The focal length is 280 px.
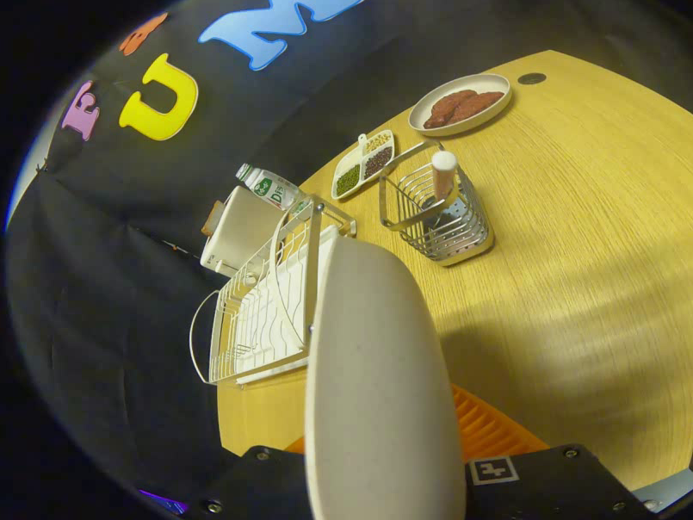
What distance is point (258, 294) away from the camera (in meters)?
0.596

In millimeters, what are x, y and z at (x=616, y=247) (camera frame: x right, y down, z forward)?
(214, -17, 150)

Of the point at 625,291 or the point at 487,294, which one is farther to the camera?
the point at 487,294

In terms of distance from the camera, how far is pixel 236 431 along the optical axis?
1.710ft

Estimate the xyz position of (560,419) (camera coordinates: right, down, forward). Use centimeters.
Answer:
(14.8, 13.7, 12.9)

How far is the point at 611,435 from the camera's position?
0.294 feet

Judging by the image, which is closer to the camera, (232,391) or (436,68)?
(436,68)

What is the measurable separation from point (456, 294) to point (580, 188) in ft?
0.581

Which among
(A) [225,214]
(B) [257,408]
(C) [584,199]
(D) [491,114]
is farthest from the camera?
(A) [225,214]

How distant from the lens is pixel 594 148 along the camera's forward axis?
0.629ft

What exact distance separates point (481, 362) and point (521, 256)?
11.6 centimetres

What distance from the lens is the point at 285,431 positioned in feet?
1.267

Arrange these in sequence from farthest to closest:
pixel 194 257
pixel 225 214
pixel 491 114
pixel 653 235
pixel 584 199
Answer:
pixel 194 257 → pixel 225 214 → pixel 491 114 → pixel 584 199 → pixel 653 235

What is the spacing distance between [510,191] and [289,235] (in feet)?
1.621

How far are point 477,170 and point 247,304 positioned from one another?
0.562m

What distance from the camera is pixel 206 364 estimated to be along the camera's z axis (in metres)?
0.929

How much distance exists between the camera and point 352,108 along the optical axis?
2.056 ft

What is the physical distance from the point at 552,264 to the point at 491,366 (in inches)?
4.49

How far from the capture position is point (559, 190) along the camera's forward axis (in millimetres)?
212

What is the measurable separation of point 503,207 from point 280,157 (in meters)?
0.670

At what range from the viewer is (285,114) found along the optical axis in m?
0.640

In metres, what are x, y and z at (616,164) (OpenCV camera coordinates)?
(0.255, -0.122, 0.167)

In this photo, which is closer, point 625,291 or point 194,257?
point 625,291
